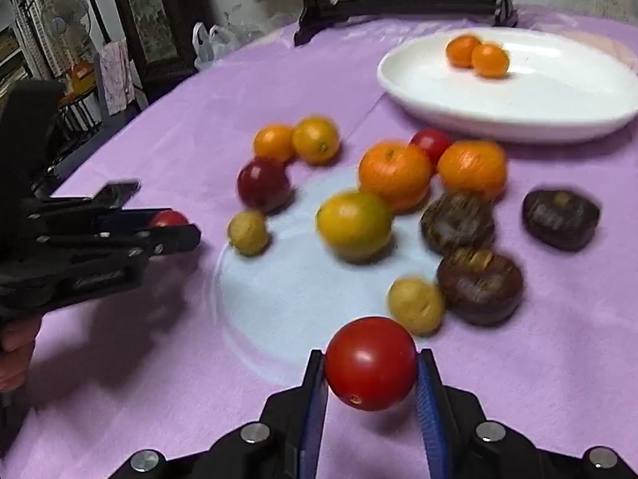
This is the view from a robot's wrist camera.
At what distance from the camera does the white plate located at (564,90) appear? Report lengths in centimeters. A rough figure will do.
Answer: Roughly 30cm from the viewpoint.
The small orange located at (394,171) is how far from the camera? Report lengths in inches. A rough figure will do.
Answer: 8in from the camera.
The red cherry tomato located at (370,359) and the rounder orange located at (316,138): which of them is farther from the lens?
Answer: Looks like the rounder orange.
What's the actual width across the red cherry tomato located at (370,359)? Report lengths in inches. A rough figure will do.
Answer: 1in, roughly.
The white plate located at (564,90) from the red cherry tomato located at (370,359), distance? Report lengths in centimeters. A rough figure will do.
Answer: Around 34cm.
